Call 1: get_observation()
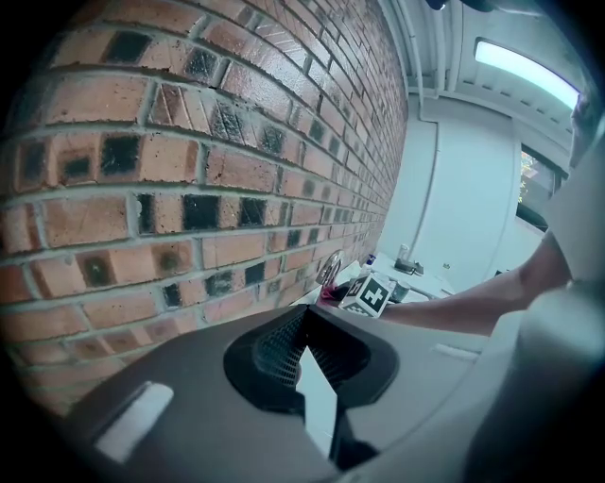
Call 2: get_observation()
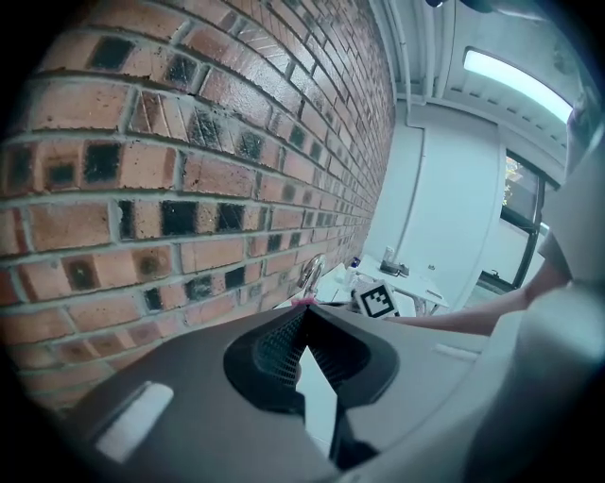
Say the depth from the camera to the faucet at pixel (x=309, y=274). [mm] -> about 324 millimeters
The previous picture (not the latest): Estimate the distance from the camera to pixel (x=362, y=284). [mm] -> about 260 millimeters
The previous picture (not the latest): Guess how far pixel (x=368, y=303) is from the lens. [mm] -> about 241 millimeters
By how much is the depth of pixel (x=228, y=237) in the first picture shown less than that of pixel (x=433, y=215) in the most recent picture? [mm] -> 979 millimeters
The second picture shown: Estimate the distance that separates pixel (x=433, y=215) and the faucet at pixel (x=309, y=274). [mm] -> about 1619 millimeters
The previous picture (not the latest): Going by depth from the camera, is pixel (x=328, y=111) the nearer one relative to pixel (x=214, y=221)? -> no
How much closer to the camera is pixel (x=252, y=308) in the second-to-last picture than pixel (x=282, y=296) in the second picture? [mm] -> 153 millimeters
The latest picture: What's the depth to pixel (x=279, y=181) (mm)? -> about 269 millimeters
